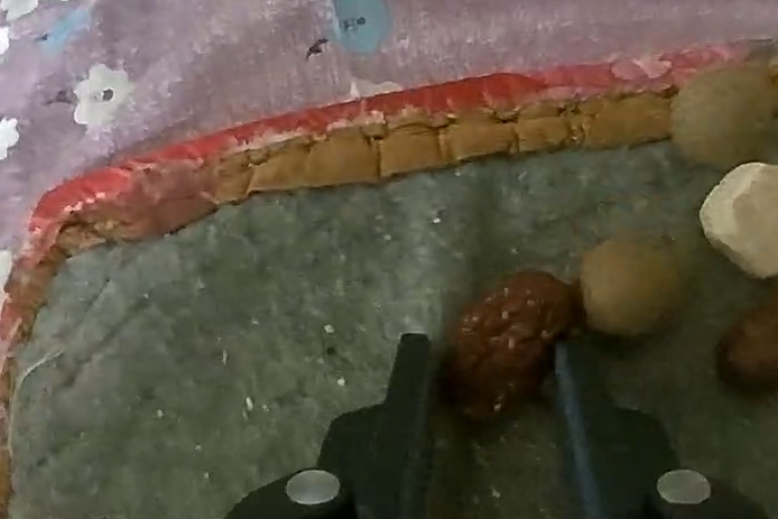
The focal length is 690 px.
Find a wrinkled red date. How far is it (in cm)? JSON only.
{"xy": [509, 339], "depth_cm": 12.4}
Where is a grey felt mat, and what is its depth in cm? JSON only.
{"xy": [211, 379], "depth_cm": 13.2}
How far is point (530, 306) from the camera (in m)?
0.127
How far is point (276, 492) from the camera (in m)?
0.077
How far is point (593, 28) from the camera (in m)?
0.178
